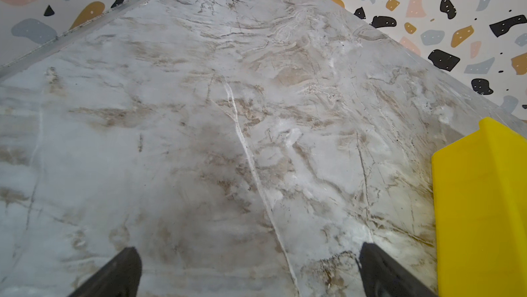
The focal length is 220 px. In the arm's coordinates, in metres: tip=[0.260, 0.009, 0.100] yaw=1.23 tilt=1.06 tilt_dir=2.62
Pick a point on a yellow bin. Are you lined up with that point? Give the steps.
Yellow bin: at (503, 186)
Spot straight below the gripper: (213, 272)
Offset right in the picture ≈ 0.247 m
Offset up in the picture ≈ 0.059 m
Picture right, in the arm's axes = (cos(yaw), sin(yaw)) = (cos(1.23), sin(1.23)) = (0.334, 0.942)
Picture up, in the arm's axes = (-sin(yaw), cos(yaw)) = (-0.942, 0.334)
Move = offset right * picture right + offset up * picture up = 0.247 * (0.334, 0.942) + 0.059 * (-0.942, 0.334) = (0.027, 0.252) m
New position = tip + move = (0.260, 0.009) + (0.027, 0.252) = (0.287, 0.261) m
Length of the move = sqrt(0.027^2 + 0.252^2) = 0.253 m
Lined up (within 0.02 m)? 0.253 >= 0.02, so no
